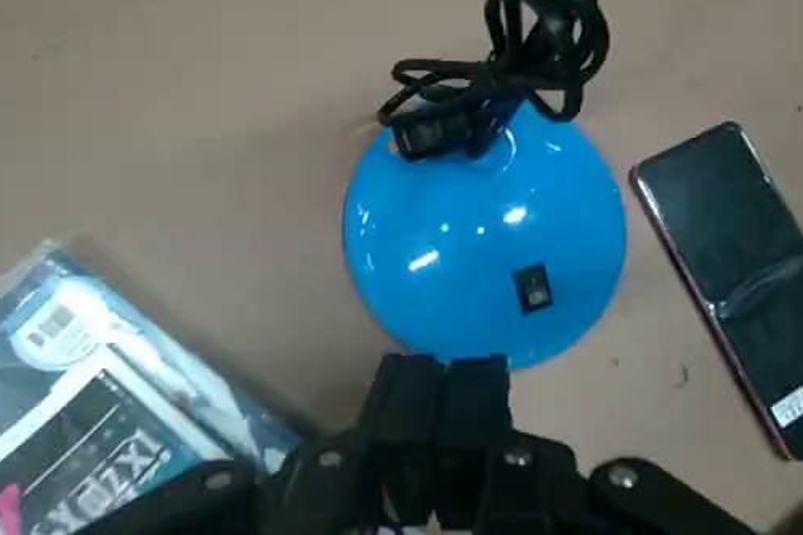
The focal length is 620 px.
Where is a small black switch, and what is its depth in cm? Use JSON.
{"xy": [532, 287], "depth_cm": 27.0}
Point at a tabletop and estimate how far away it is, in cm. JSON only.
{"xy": [205, 45], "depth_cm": 30.4}
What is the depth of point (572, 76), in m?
0.16
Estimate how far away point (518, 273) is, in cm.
26.8
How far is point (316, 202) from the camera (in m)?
0.29
